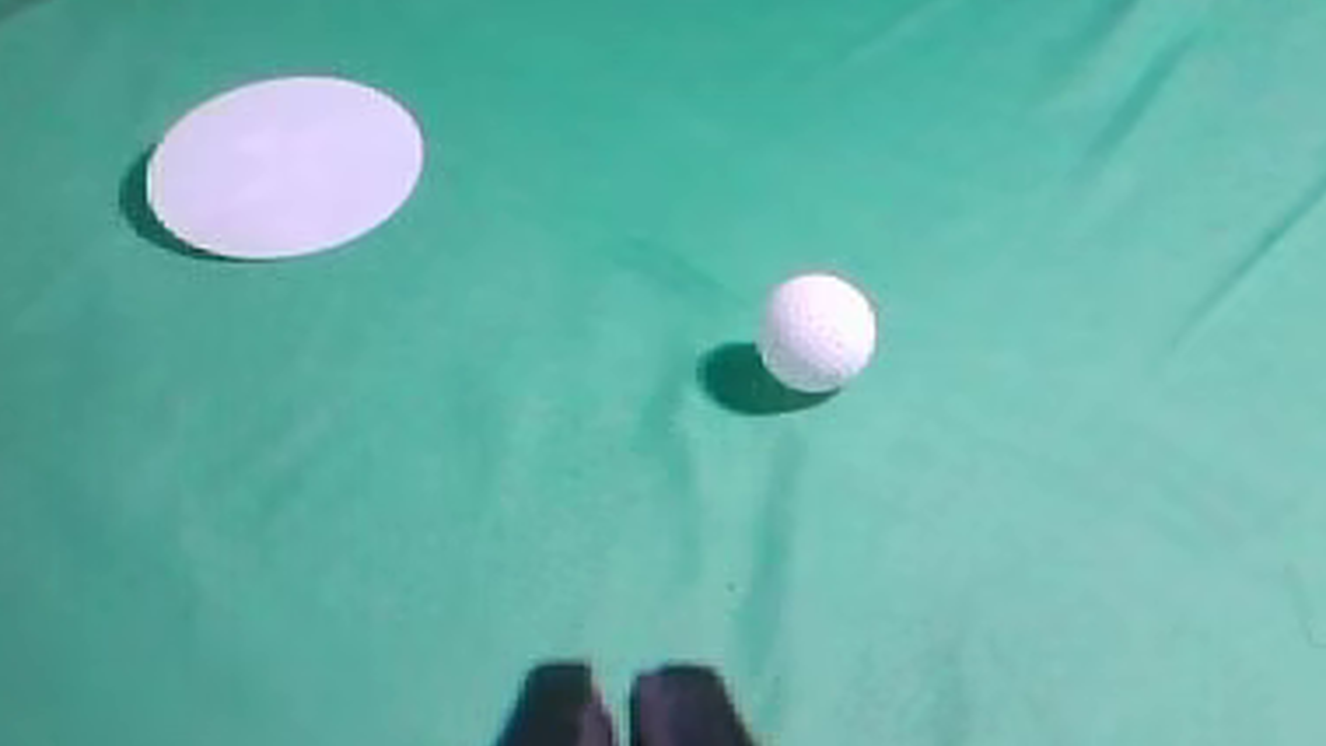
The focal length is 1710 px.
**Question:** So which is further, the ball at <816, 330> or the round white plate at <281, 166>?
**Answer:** round white plate

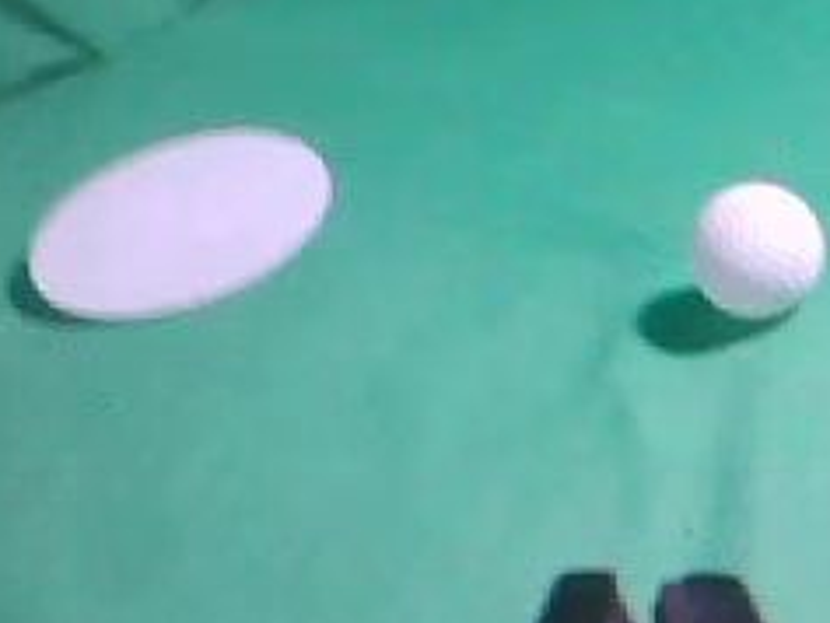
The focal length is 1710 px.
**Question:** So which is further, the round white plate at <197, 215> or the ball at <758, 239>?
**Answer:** round white plate

